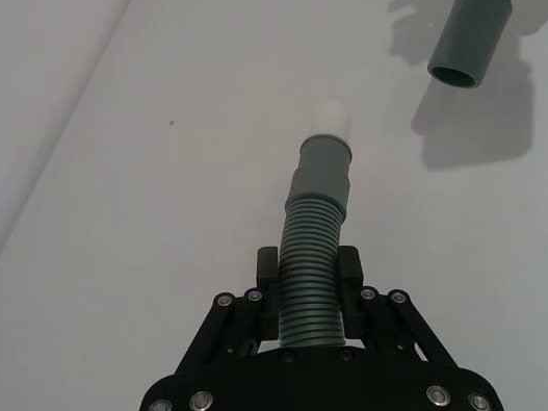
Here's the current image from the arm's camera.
Query: What's the camera's distance to the dark grey corrugated pipe @ (310, 276)?
Result: 0.149 m
Query: What's the camera's distance to the spot at (292, 6)?
Result: 0.378 m
Query: What's the camera's distance to the spot at (186, 50)?
Result: 0.428 m
Query: What's the camera's distance to the spot at (525, 296)?
Result: 0.184 m
